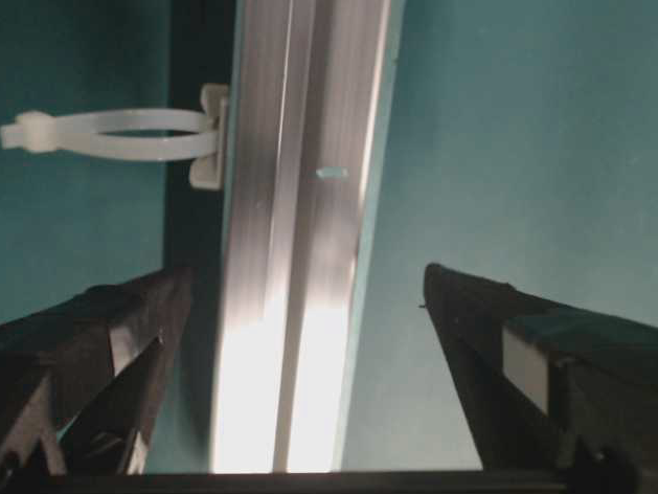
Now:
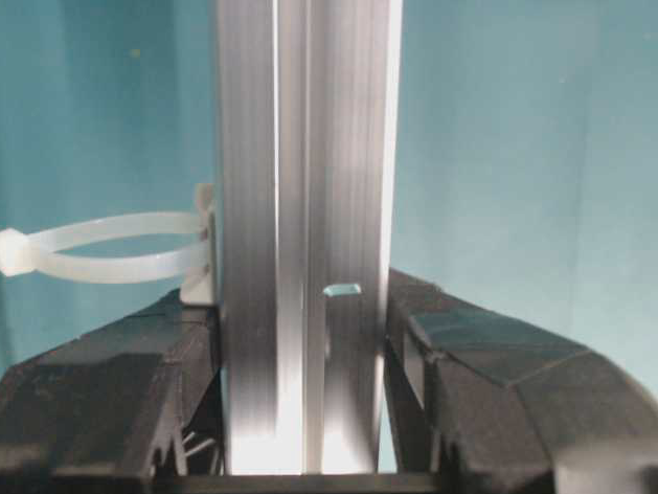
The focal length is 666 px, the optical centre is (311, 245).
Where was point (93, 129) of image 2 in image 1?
out of view
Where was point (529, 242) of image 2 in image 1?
out of view
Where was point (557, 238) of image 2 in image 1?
out of view
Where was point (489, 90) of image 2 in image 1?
out of view
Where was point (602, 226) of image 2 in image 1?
out of view
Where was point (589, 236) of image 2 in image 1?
out of view
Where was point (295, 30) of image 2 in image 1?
out of view
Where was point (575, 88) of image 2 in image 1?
out of view
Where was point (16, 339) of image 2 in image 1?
out of view
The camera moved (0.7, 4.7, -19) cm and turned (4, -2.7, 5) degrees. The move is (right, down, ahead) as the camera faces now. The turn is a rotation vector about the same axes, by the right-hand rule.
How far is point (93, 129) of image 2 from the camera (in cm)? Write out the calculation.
Same point in image 1: out of view, so can't triangulate
Estimated depth ≈ 36.7 cm
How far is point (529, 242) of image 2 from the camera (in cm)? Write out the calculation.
Same point in image 1: out of view, so can't triangulate
Estimated depth ≈ 38.9 cm
